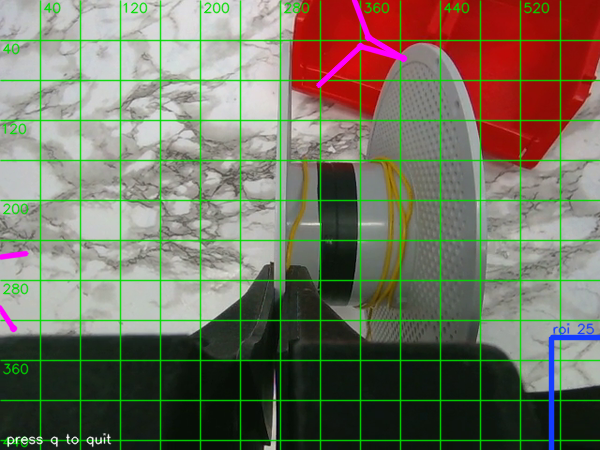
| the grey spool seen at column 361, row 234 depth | 172 millimetres |
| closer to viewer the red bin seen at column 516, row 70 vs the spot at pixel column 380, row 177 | the spot at pixel column 380, row 177 |
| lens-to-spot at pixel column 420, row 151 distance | 162 millimetres |
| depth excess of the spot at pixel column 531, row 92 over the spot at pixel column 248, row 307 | 256 millimetres |
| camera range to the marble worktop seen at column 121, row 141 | 423 millimetres |
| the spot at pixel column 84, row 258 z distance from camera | 407 millimetres |
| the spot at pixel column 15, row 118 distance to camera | 453 millimetres |
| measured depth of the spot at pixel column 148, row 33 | 441 millimetres |
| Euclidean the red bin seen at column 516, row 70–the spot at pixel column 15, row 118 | 578 millimetres |
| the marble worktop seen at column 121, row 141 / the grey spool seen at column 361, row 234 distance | 361 millimetres |
